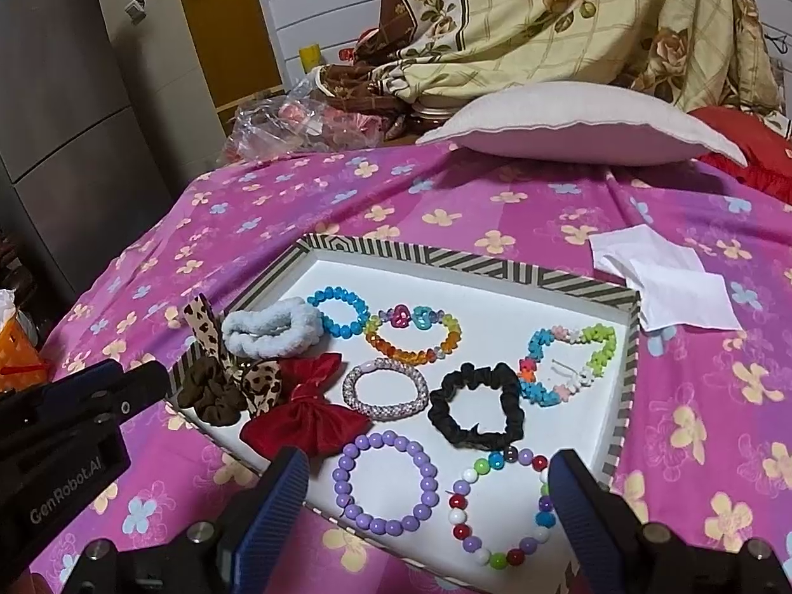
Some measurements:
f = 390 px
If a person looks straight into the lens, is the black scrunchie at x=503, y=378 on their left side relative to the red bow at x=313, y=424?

yes

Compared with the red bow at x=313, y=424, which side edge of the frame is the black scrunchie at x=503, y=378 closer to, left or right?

right

